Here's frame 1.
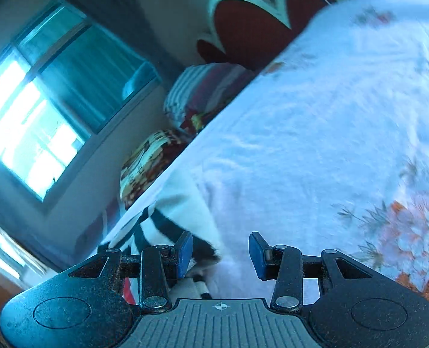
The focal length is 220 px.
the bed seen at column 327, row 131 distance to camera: 191 millimeters.
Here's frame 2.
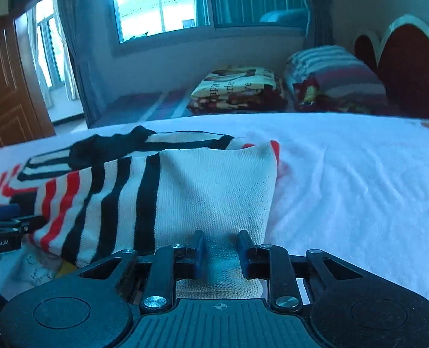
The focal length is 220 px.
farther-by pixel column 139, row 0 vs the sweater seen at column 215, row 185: 1220 millimeters.
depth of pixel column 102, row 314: 45 millimeters.
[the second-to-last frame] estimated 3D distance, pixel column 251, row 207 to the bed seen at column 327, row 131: 102 millimeters.
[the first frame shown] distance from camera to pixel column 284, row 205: 173 millimeters.
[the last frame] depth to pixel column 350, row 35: 1243 millimeters.
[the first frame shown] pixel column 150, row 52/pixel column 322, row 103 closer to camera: Pixel column 322, row 103.
